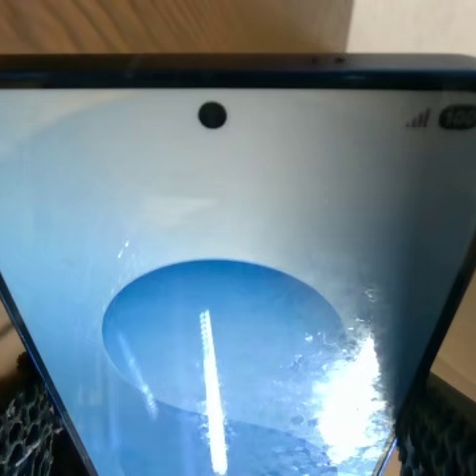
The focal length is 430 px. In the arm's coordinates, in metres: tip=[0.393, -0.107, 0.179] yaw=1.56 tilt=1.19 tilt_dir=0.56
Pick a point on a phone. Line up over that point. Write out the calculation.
Phone: at (229, 209)
Going straight down, the gripper lands at: (226, 390)
Error right in the picture ≈ 0.024 m
Error up in the picture ≈ 0.043 m
Picture right, in the arm's axes = (cos(yaw), sin(yaw)) = (cos(1.56), sin(1.56)) = (0.011, 1.000)
Picture up, in the arm's axes = (-sin(yaw), cos(yaw)) = (-1.000, 0.011)
Move = error right · picture right + error up · picture up = 0.024 · (0.011, 1.000) + 0.043 · (-1.000, 0.011) = (-0.043, 0.024) m
Goal = tip + move = (0.393, -0.107) + (-0.043, 0.024) = (0.350, -0.083) m
Distance to move = √((-0.043)² + 0.024²) = 0.049 m
Already lined up (within 0.02 m)? 0.049 ≥ 0.02, so no
